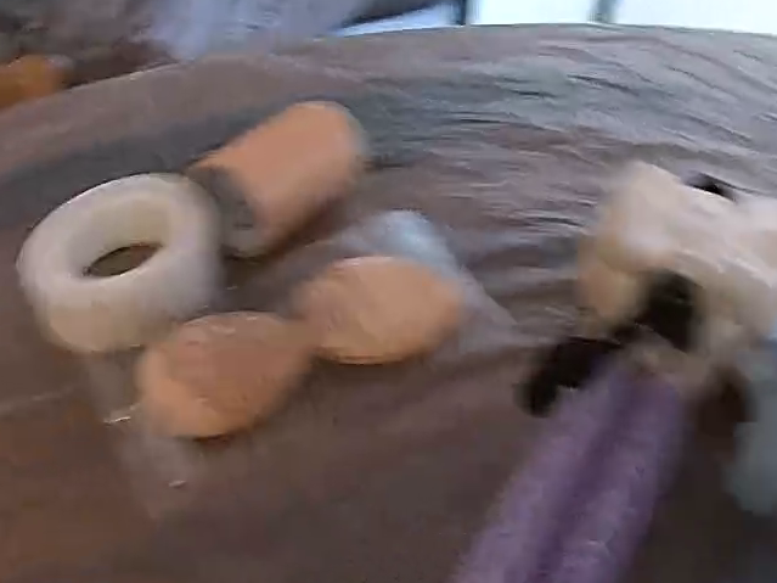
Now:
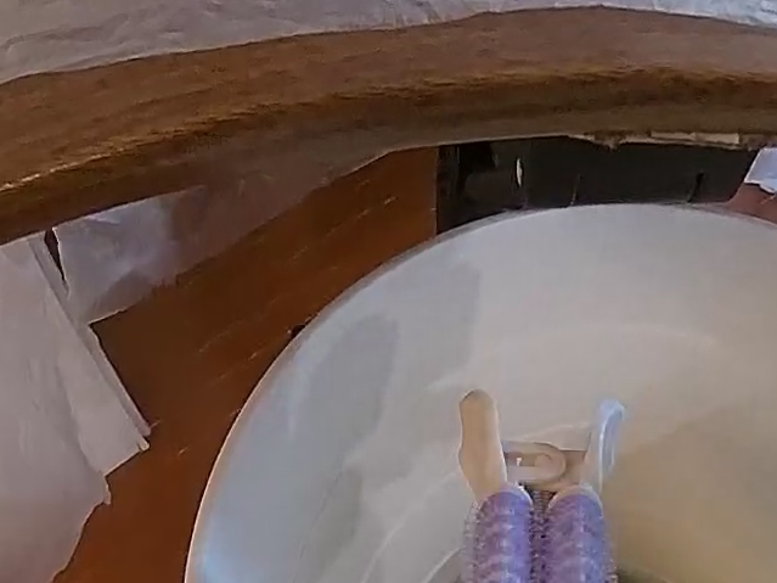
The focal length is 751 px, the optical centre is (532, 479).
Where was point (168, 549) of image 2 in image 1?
out of view
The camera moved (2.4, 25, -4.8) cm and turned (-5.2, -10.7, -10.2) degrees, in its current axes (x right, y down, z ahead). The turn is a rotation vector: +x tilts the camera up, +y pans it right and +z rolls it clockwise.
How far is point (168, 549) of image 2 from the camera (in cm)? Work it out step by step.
In image 1: out of view, so can't triangulate
Depth ≈ 89.6 cm
